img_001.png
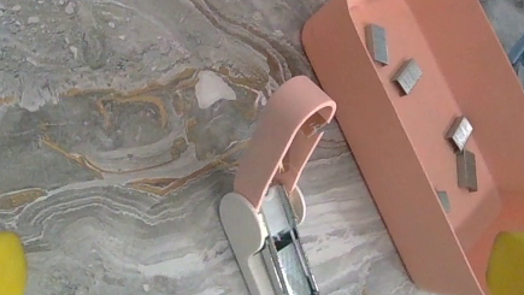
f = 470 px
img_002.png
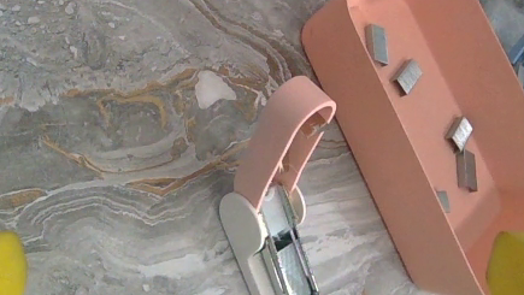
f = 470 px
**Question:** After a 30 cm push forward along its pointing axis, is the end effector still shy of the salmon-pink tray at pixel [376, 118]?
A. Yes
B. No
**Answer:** B

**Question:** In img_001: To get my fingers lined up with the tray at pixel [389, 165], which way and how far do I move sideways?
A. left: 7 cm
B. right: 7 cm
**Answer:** B

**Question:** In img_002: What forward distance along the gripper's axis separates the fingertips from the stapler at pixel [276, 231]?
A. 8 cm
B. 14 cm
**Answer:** A

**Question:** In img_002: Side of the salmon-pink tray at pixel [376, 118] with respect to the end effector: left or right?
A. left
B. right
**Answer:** B

